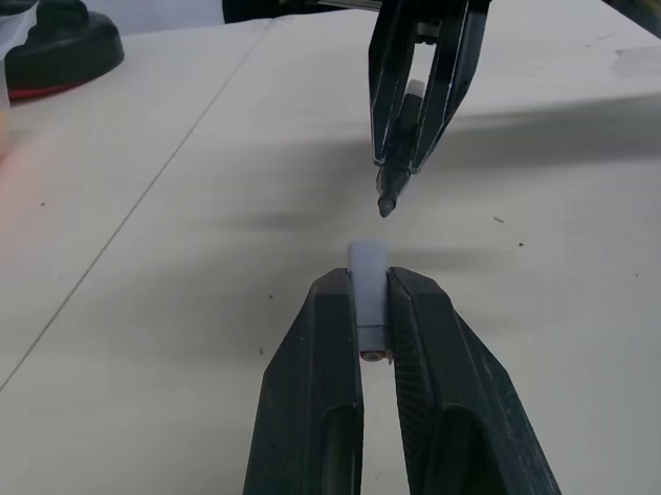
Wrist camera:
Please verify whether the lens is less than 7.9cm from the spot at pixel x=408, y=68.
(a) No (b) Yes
a
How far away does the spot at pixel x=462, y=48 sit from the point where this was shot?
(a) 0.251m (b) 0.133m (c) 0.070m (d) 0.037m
b
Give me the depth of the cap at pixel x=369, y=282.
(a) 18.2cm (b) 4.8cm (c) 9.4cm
c
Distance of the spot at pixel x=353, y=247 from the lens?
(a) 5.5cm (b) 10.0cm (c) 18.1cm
b
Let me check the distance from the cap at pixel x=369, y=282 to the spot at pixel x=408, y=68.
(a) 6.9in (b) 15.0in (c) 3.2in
c
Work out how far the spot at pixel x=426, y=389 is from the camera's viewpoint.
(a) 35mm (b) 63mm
b
